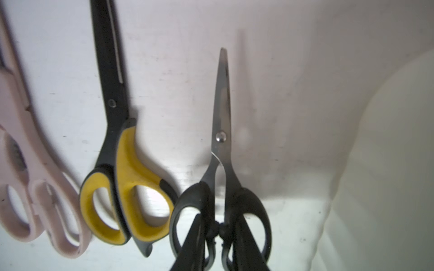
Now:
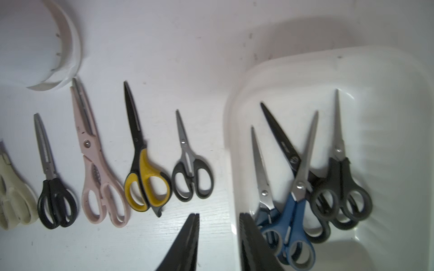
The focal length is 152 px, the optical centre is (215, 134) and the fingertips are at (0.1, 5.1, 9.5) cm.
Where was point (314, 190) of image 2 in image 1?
out of view
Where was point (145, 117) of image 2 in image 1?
[140, 53]
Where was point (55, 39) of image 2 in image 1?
out of view
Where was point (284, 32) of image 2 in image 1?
out of view
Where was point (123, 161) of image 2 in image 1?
[81, 140]
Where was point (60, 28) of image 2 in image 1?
out of view
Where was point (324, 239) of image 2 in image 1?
out of view
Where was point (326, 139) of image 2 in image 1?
out of view
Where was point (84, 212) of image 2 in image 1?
[1, 217]
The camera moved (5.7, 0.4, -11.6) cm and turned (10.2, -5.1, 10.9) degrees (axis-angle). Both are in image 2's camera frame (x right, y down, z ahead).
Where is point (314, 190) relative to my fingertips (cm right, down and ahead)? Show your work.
In image 1: out of view, so can't triangulate
Depth ~ 17.7 cm
Right of the camera ~ 11.5 cm
Down from the camera ~ 6.0 cm
Offset = (right, down, depth) - fingertips = (11.5, 6.0, 17.7) - (0.1, 5.1, 9.5) = (11.4, 0.9, 8.2) cm
Between the fingers? no
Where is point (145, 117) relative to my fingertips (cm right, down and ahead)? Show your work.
In image 1: (140, 53)
Lens distortion: small, but non-square pixels can throw off triangulation
Depth ~ 21.4 cm
Right of the camera = (x - centre x) * depth / focal length = (145 - 215) * 21.4 / 152 = -9.9 cm
Down from the camera = (y - centre y) * depth / focal length = (117 - 134) * 21.4 / 152 = -2.4 cm
Offset = (right, down, depth) - fingertips = (-9.9, -2.4, 21.4) - (0.1, 5.1, 9.5) = (-10.0, -7.5, 11.9) cm
Between the fingers? no
